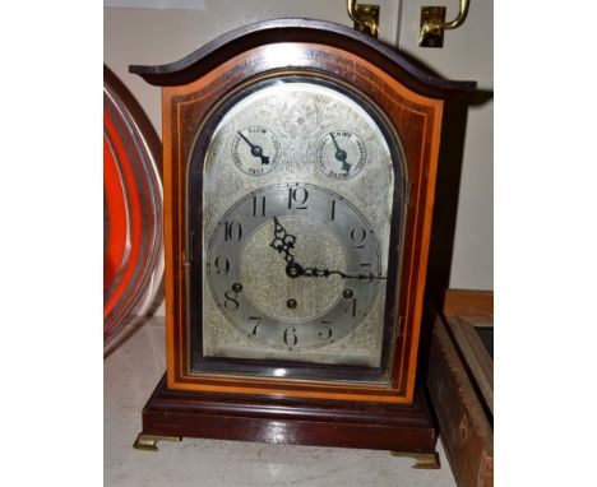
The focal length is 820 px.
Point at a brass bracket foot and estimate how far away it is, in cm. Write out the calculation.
Location: (152, 441)
Endpoints: (133, 445), (181, 437)
Size in pixels = √((181 - 133)² + (445 - 437)²) = 49 px
Real size ≈ 4.4 cm
Distance = focal length × real size / size in pixels = 820 × 4.4 / 49 = 73.6 cm
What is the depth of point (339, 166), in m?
0.707
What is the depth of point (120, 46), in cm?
90.3
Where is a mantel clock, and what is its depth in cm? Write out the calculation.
Location: (295, 237)
Endpoints: (291, 440), (302, 19)
Size in pixels = √((302 - 291)² + (440 - 19)²) = 421 px
Real size ≈ 36.9 cm
Distance = focal length × real size / size in pixels = 820 × 36.9 / 421 = 71.9 cm
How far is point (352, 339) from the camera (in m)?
0.748
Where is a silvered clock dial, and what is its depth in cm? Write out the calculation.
Location: (297, 226)
Endpoints: (295, 361), (297, 75)
Size in pixels = √((297 - 295)² + (361 - 75)²) = 286 px
Real size ≈ 25.0 cm
Distance = focal length × real size / size in pixels = 820 × 25.0 / 286 = 71.7 cm
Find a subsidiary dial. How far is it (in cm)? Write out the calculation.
Location: (255, 149)
Endpoints: (248, 126), (264, 174)
Size in pixels = √((264 - 248)² + (174 - 126)²) = 51 px
Real size ≈ 4.3 cm
Distance = focal length × real size / size in pixels = 820 × 4.3 / 51 = 69.1 cm
